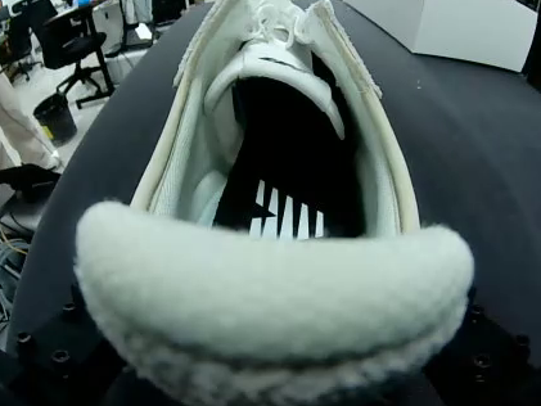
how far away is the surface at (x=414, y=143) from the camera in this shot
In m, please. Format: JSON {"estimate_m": 0.195}
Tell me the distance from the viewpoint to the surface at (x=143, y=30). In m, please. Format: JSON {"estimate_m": 1.488}
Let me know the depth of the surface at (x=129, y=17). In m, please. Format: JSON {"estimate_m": 1.473}
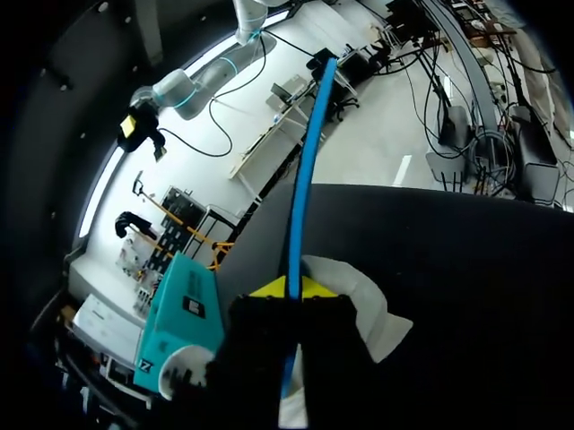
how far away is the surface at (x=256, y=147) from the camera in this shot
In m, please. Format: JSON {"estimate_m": 2.504}
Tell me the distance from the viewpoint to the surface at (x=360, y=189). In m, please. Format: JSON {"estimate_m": 0.310}
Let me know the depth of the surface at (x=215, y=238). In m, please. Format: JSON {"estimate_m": 2.963}
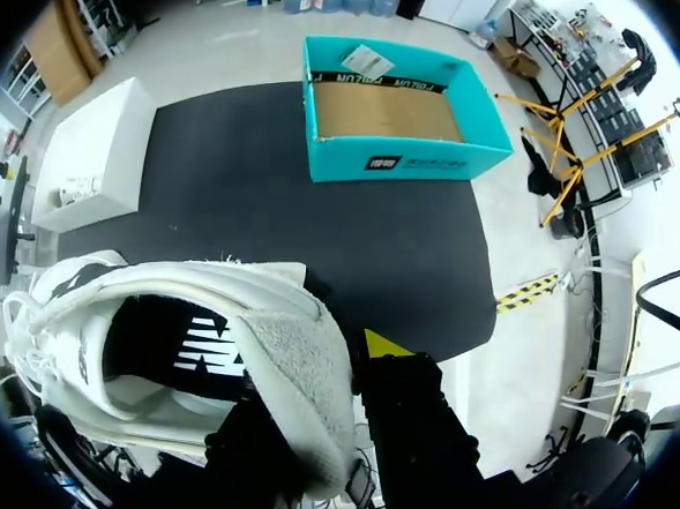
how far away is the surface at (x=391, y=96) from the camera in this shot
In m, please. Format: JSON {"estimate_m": 0.517}
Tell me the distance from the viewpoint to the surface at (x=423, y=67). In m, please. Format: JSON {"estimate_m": 0.443}
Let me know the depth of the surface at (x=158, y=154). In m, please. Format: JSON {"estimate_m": 0.426}
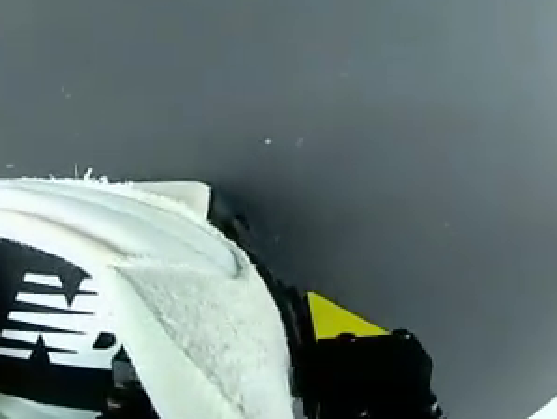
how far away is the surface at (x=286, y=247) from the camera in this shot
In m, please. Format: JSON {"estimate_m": 0.165}
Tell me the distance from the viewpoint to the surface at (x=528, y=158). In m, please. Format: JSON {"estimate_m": 0.195}
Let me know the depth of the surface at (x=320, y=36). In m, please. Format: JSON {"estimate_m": 0.162}
